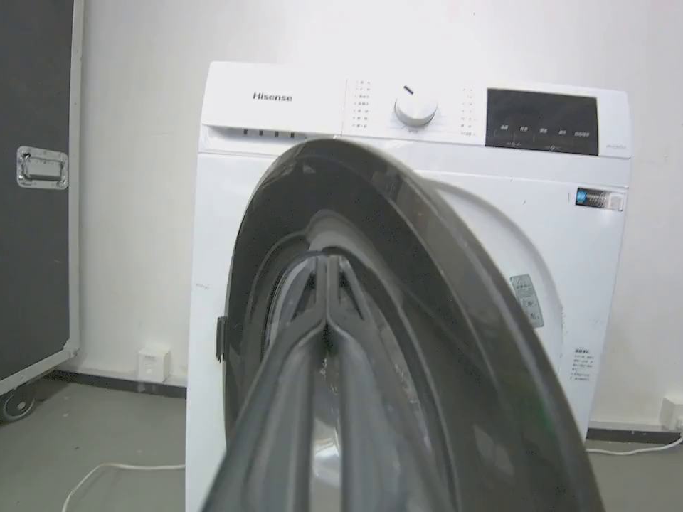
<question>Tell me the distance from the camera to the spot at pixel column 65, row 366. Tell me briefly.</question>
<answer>Close to 44.1 inches.</answer>
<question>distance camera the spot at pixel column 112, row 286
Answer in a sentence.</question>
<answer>It's roughly 42.8 inches from the lens.</answer>
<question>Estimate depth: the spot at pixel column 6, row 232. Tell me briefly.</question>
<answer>Looks like 32.1 inches.</answer>
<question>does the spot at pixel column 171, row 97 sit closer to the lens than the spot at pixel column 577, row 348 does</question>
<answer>no</answer>
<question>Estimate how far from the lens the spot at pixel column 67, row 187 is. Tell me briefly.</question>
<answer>38.9 inches or so.</answer>
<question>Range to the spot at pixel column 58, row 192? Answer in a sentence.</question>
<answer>The camera is 37.7 inches from the spot at pixel column 58, row 192.</answer>
